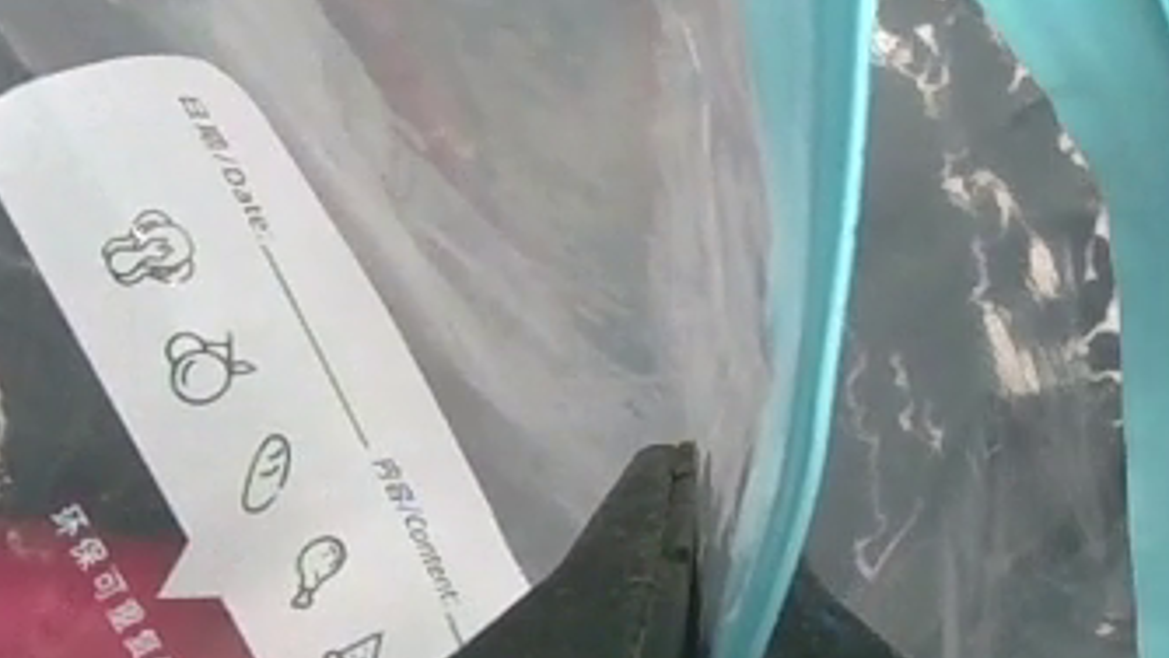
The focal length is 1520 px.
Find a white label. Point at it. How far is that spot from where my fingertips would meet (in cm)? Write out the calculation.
Where the fingertips would meet: at (694, 486), depth ≈ 14.9 cm
White label: at (204, 274), depth ≈ 24.4 cm
Forward = object depth - fingertip depth = 24.4 - 14.9 = 9.5 cm
Right of the fingertips ≈ -8.0 cm
Down from the fingertips ≈ -2.3 cm
Distance = √(forward² + right² + down²) = √(9.5² + (-8.0)² + (-2.3)²) = 12.6 cm
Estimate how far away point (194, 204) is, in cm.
24.0
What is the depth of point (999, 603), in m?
0.331
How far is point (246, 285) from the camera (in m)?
0.247
